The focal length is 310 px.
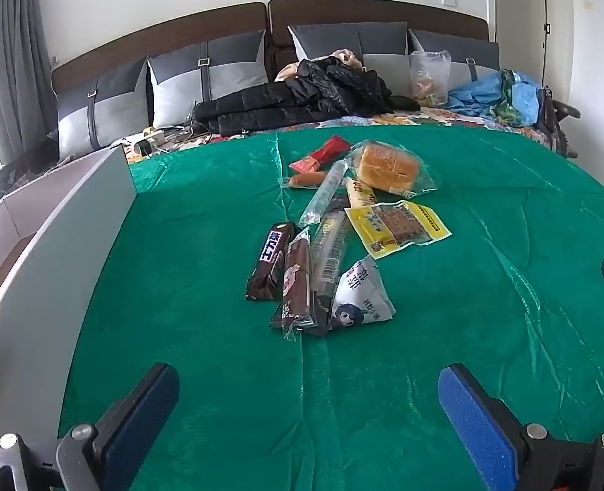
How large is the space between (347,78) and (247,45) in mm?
596

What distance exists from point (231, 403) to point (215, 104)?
3.645 feet

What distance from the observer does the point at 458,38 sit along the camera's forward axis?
1.192 meters

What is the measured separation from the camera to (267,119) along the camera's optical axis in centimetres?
99.9

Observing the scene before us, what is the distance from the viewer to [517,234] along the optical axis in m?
0.312

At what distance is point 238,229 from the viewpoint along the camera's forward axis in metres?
0.359

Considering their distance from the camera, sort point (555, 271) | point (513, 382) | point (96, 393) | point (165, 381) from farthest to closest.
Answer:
1. point (555, 271)
2. point (96, 393)
3. point (513, 382)
4. point (165, 381)

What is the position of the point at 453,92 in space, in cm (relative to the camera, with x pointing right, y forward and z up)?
(72.5, 123.1, 76.4)

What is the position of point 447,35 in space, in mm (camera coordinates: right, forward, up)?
(750, 1199, 1136)

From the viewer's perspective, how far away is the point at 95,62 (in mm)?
1147

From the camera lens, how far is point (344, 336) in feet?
0.741

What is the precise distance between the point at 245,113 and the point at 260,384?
40.34 inches

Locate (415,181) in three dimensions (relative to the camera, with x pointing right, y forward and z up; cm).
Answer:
(13.9, 35.4, 8.1)

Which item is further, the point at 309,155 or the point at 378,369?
the point at 309,155

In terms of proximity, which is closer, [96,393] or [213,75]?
[96,393]

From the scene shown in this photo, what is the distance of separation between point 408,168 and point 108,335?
0.376 meters

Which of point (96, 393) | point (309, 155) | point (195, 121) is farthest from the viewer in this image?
point (195, 121)

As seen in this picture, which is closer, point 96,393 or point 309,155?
point 96,393

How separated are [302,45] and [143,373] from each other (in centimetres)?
145.4

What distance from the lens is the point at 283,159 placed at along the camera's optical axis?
20.93 inches

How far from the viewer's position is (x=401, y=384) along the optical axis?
7.37 inches

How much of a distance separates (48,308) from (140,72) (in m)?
1.464

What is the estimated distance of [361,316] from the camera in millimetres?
225
